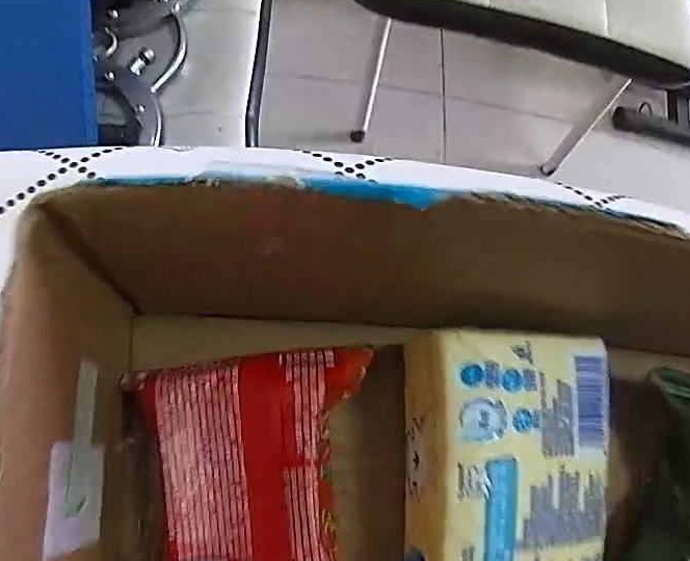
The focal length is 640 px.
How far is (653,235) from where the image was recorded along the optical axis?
134mm

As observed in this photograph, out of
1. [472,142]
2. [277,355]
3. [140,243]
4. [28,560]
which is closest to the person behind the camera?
[28,560]

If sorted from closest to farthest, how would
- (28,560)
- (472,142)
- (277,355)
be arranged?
(28,560), (277,355), (472,142)

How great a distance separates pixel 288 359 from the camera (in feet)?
0.64

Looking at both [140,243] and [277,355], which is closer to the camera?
[140,243]

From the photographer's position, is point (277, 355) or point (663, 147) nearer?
point (277, 355)

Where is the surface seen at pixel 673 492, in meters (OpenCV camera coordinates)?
(0.130, 0.073, 0.213)

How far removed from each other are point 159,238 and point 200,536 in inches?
3.62

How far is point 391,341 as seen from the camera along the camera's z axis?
0.22 meters

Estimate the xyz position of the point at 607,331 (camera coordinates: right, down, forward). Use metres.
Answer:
(0.094, 0.014, 0.215)

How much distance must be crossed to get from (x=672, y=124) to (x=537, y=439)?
1164 mm

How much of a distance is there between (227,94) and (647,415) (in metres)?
0.46

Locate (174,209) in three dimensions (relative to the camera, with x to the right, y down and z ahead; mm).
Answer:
(-35, -16, 129)

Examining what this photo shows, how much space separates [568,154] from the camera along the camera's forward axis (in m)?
1.00

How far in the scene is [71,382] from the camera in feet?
0.49

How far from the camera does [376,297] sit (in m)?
0.19

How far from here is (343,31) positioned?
3.523 feet

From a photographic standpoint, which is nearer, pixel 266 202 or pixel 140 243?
pixel 266 202

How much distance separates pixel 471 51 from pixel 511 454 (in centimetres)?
106.4

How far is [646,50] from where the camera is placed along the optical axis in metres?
0.66

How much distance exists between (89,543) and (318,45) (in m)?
1.02

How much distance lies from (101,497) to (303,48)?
3.276ft

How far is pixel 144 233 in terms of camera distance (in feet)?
0.46
